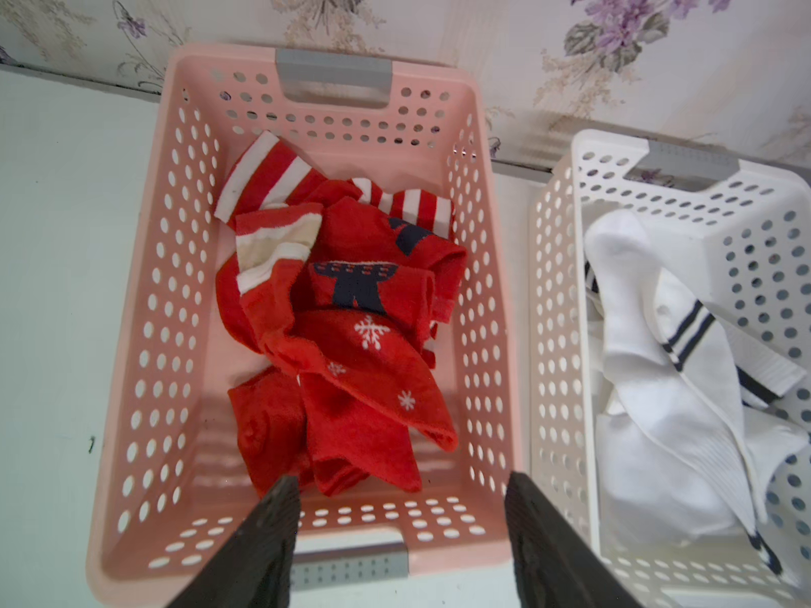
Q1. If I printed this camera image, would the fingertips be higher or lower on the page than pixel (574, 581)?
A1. Higher

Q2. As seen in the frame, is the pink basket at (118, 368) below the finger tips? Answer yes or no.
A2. No

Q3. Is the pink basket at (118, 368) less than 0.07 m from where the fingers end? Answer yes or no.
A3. No

